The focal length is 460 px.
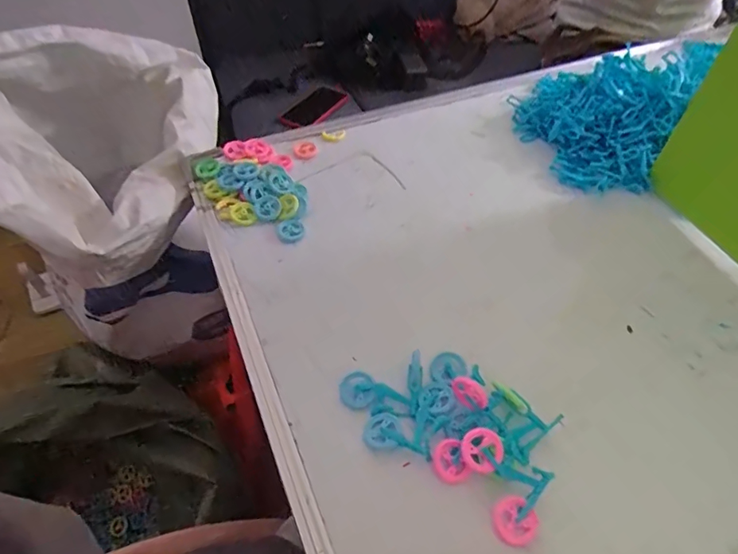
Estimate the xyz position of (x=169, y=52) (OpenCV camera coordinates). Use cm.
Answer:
(-30.4, -34.3, 70.7)

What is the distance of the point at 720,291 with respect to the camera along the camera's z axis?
1.481 ft

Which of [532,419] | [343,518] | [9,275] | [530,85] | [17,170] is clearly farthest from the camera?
[9,275]

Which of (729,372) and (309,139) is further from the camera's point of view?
(309,139)

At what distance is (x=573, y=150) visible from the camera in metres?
0.563

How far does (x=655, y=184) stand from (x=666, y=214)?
1.56 inches

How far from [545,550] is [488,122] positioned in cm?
51.2

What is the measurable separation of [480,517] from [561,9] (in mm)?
995

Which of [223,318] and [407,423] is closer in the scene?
[407,423]

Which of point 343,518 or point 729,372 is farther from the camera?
point 729,372

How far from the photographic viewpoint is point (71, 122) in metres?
0.718

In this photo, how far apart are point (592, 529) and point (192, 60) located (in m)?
0.781

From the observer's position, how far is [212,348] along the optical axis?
0.783 meters

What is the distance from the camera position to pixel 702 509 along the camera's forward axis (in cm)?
33.1

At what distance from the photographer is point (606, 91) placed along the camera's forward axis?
0.565 m

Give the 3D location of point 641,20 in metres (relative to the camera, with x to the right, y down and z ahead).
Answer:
(0.555, -0.522, 0.944)

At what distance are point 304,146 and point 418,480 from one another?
413 mm

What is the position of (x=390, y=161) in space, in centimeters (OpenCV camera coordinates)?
(2.7, -14.4, 58.1)

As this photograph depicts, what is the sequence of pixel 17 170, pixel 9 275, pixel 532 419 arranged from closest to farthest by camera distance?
pixel 532 419 < pixel 17 170 < pixel 9 275

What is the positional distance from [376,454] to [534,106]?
50.6cm

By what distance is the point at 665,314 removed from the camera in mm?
435

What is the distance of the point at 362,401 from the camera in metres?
0.368

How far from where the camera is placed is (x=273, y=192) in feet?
1.675
